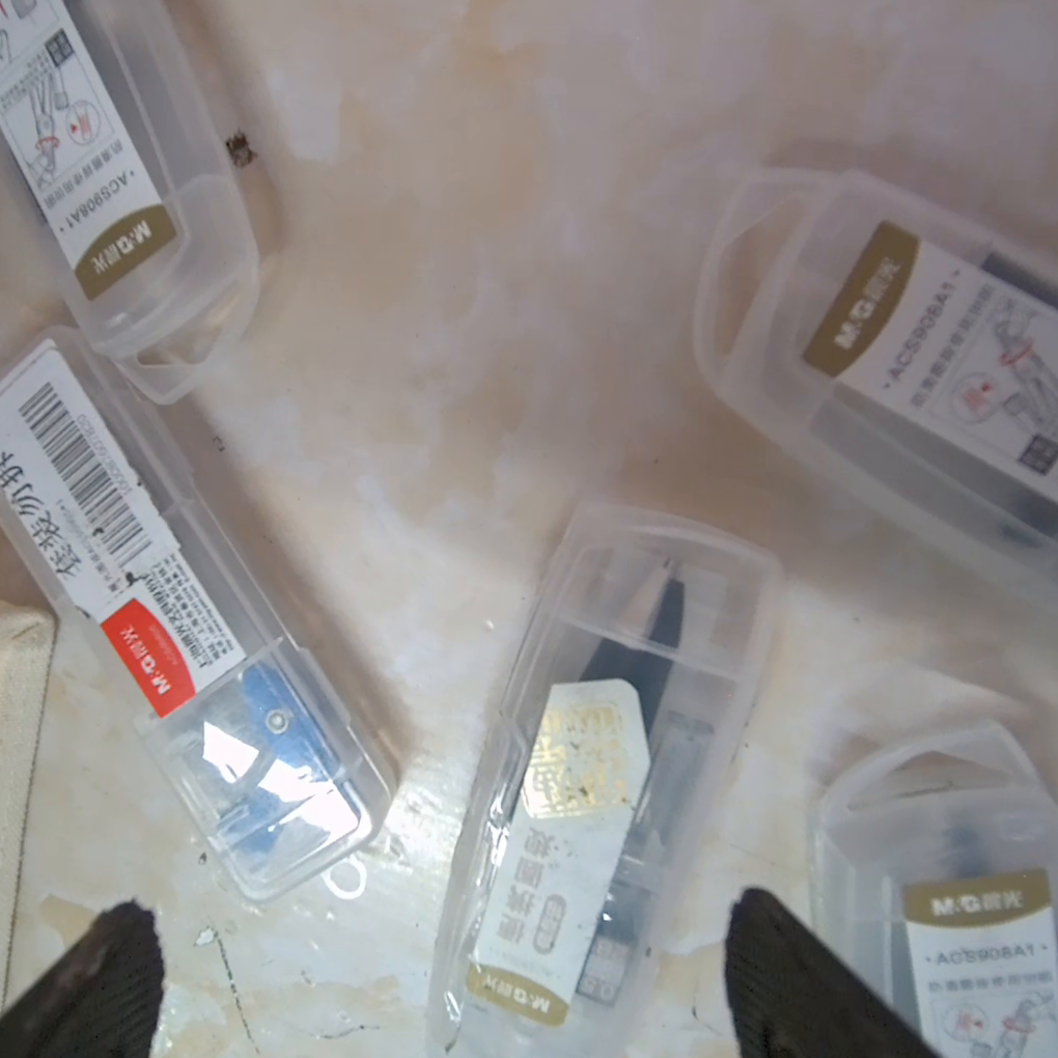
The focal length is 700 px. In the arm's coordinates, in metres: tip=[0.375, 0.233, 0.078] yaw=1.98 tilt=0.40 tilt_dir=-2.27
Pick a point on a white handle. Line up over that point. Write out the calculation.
White handle: pixel (981, 742)
Where the gripper would land: (499, 763)
Gap right in the picture ≈ 0.097 m
Gap up in the picture ≈ 0.012 m
Picture right, in the arm's axes = (cos(yaw), sin(yaw)) = (cos(1.98), sin(1.98)) = (-0.398, 0.917)
Picture up, in the arm's axes = (-sin(yaw), cos(yaw)) = (-0.917, -0.398)
Move = gap right × picture right + gap up × picture up = 0.097 × (-0.398, 0.917) + 0.012 × (-0.917, -0.398) = (-0.050, 0.084) m
Target = tip + move = (0.375, 0.233) + (-0.050, 0.084) = (0.325, 0.317) m
Length of the move = √((-0.050)² + 0.084²) = 0.098 m
Lined up to begin with (within 0.02 m)? 0.098 ≥ 0.02, so no
